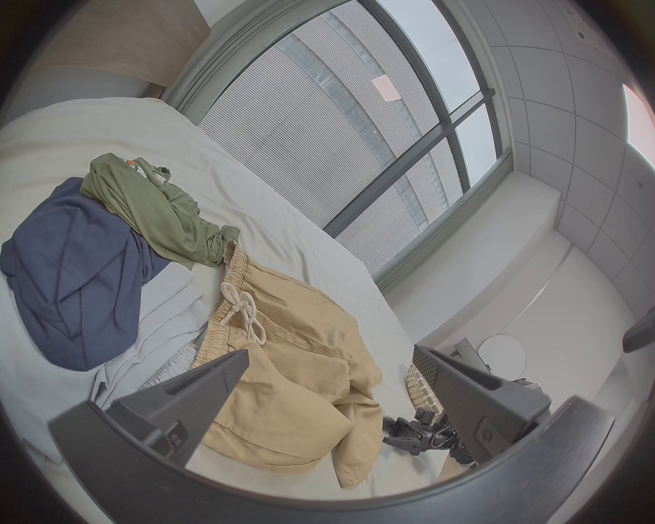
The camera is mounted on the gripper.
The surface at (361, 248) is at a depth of 187.7 centimetres.
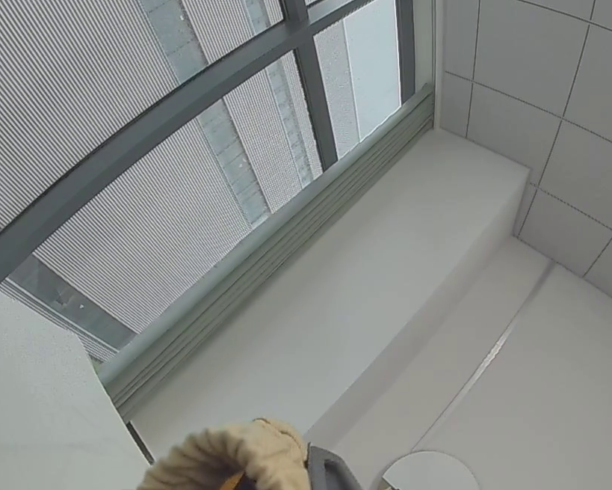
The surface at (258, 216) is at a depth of 215.1 centimetres.
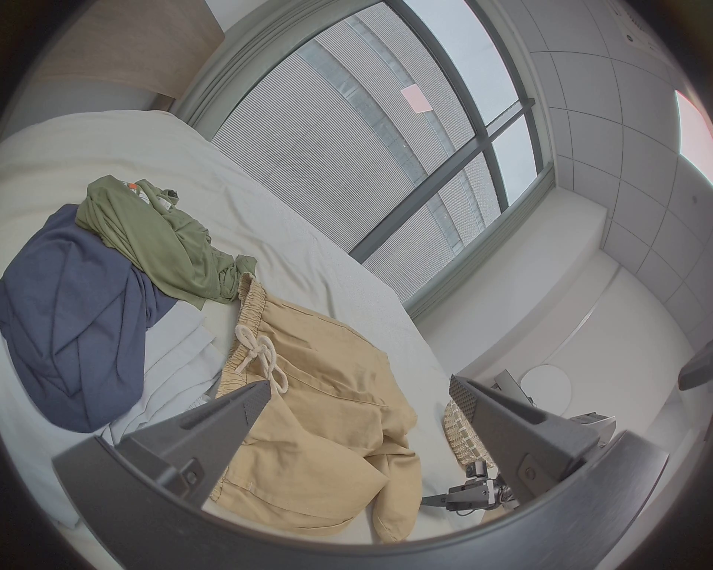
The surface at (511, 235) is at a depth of 185.8 centimetres.
